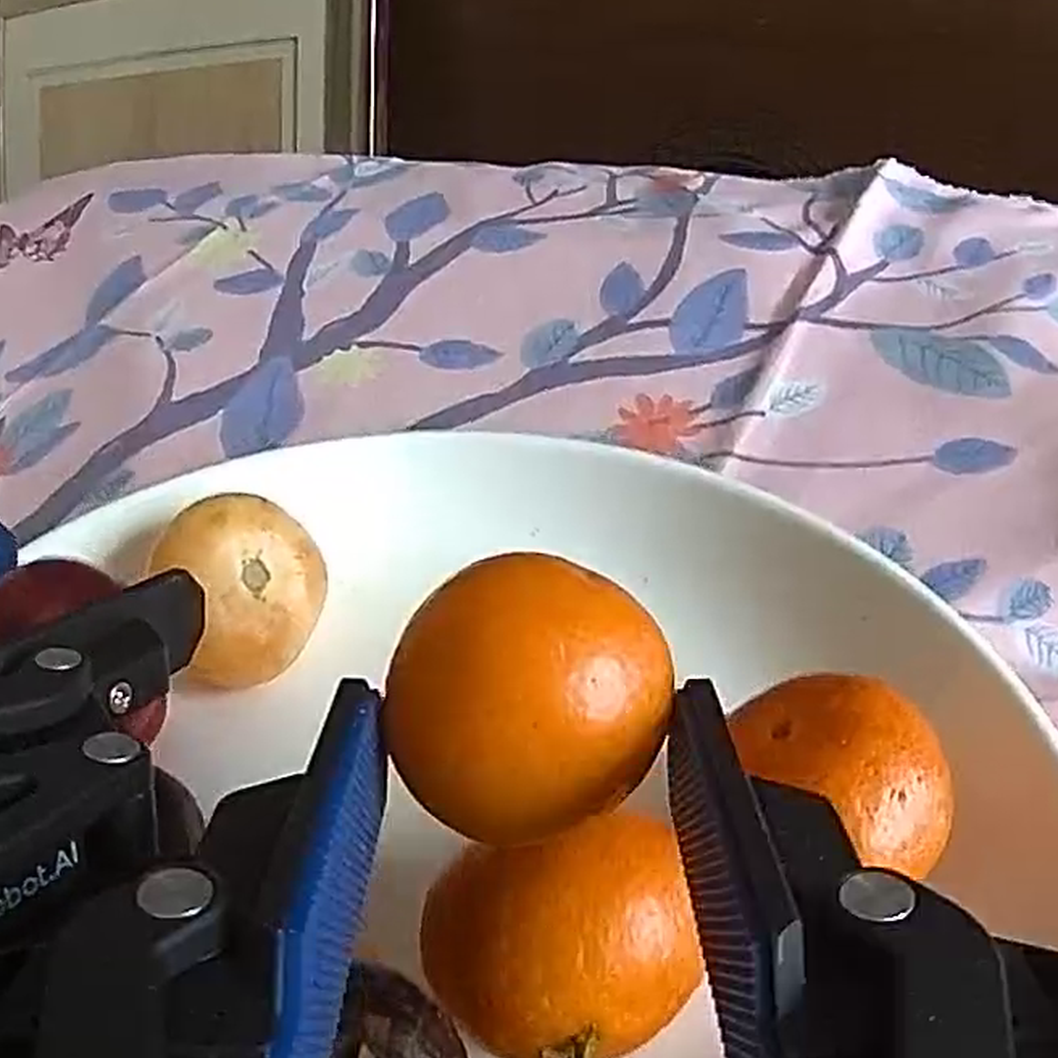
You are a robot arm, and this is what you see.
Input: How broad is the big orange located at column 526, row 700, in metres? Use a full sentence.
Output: To grasp the big orange located at column 526, row 700, the gripper must open about 0.034m.
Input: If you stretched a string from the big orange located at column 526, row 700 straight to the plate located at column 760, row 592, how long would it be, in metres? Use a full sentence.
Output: The distance separating the big orange located at column 526, row 700 and the plate located at column 760, row 592 is roughly 0.114m.
